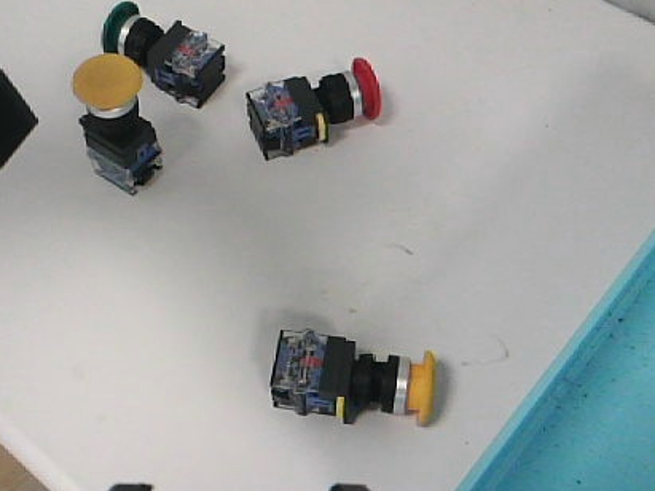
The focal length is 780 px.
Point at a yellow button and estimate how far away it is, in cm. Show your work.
Location: (109, 78)
Endpoints: (72, 82), (142, 82)
Size in pixels = 142 - 72 = 70 px
Real size: about 3.8 cm
Depth = focal length * real size / size in pixels = 780 * 3.8 / 70 = 42.3 cm
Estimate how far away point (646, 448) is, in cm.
39.0
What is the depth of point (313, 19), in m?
0.546
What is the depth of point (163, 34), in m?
0.506
